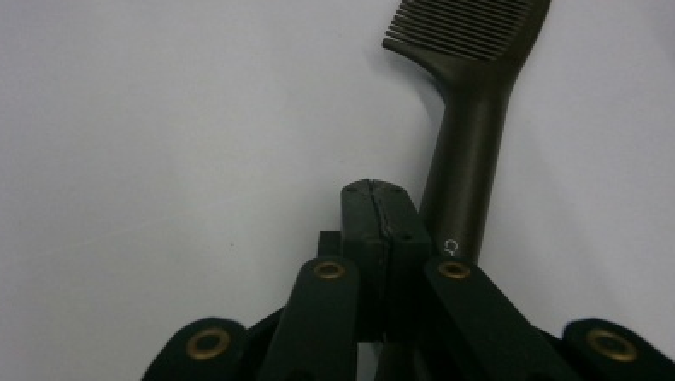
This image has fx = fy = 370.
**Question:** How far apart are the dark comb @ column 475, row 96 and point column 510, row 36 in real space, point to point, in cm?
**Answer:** 3.1 cm

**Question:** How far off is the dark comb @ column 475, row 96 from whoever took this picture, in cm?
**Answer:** 11.8 cm

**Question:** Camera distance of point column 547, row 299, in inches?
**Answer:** 4.5 in

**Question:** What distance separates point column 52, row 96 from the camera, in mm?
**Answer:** 123 mm

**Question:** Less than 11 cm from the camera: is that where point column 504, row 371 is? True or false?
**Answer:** True

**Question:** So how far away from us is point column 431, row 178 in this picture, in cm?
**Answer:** 10.5 cm

